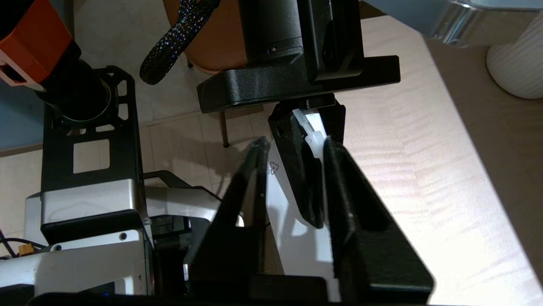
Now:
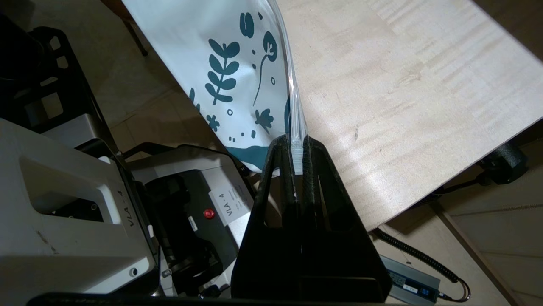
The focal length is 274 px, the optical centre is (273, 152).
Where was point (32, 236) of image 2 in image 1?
out of view
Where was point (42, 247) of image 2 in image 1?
out of view
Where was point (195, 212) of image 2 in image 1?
[192, 262]
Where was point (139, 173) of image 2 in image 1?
[150, 202]
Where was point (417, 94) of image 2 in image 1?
out of view
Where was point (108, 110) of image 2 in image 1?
[137, 109]
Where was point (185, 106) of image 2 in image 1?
[212, 132]
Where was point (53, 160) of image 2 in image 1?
[98, 275]
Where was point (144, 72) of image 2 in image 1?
[183, 84]
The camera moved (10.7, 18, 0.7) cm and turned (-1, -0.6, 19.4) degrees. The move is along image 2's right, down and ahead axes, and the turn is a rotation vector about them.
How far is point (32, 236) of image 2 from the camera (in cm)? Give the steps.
In image 1: out of view, so can't triangulate
Depth ~ 22.0 cm
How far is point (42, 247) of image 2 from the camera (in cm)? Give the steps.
In image 1: out of view, so can't triangulate
Depth ~ 22.4 cm
